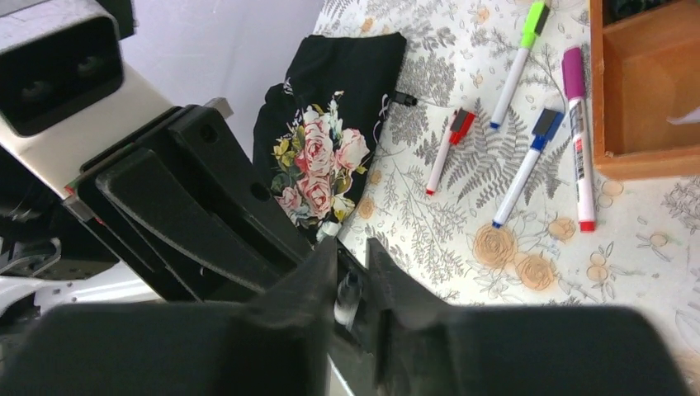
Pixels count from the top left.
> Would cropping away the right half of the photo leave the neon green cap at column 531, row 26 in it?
no
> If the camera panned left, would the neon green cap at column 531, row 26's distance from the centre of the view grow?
yes
